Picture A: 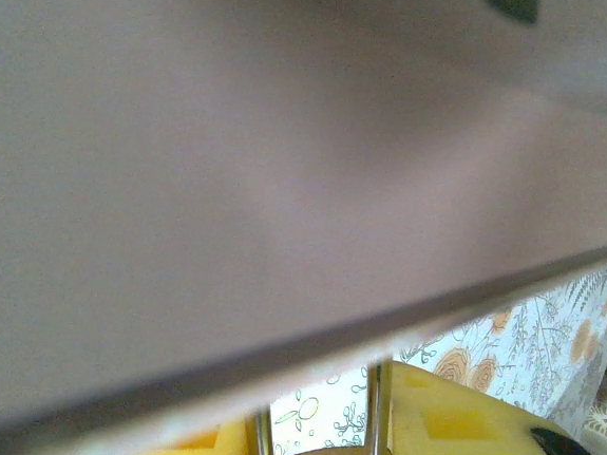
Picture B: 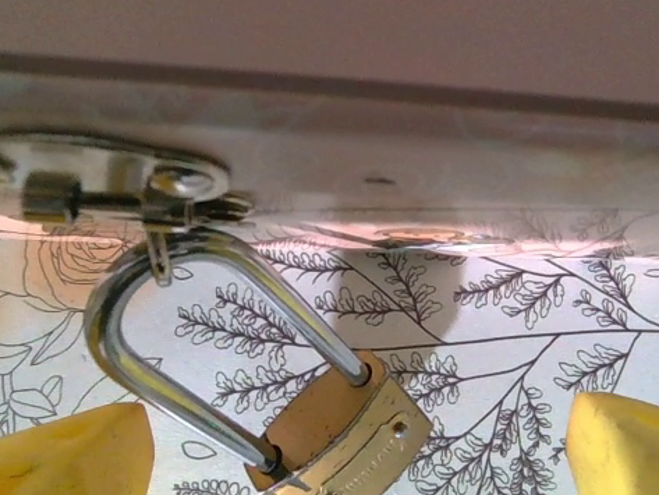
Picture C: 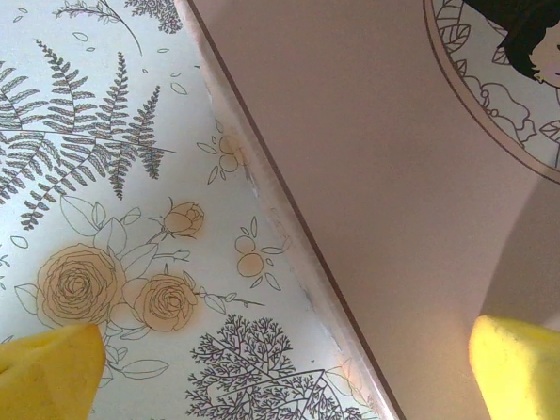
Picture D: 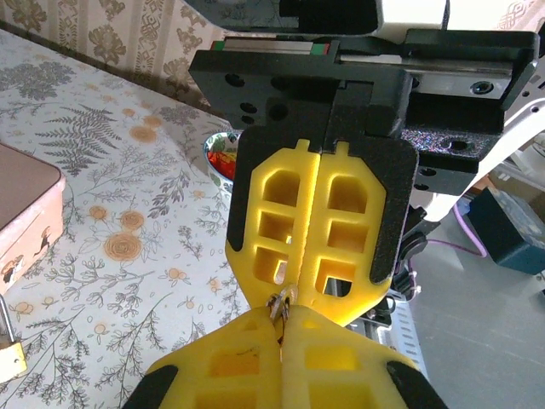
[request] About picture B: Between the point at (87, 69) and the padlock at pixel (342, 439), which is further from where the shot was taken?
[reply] padlock at pixel (342, 439)
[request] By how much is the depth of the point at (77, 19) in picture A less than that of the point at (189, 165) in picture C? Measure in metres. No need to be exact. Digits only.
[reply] 0.10
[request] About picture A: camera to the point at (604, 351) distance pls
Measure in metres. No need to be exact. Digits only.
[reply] 0.41
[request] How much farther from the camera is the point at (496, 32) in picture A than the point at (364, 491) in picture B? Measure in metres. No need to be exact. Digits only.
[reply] 0.07
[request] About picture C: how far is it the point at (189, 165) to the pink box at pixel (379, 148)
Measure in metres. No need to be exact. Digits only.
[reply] 0.11
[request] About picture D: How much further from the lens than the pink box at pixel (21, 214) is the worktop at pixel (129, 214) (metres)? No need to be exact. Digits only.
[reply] 0.14
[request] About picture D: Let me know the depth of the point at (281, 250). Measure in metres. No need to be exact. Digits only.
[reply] 0.10
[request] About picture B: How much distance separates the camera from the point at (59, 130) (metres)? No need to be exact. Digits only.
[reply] 0.04
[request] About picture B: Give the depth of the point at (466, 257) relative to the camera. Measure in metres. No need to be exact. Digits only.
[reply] 0.12
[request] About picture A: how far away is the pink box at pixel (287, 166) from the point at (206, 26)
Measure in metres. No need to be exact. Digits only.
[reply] 0.04
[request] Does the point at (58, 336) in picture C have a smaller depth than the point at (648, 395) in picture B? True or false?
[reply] true
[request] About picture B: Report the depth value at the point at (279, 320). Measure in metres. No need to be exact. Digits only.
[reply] 0.12
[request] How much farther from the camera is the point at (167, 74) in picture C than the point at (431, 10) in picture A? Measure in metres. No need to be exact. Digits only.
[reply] 0.05
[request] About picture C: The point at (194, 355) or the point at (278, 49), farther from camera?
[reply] point at (194, 355)
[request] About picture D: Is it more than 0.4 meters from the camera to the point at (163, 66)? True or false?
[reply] true
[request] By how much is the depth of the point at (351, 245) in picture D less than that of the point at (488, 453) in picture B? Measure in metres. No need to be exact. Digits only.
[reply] 0.02
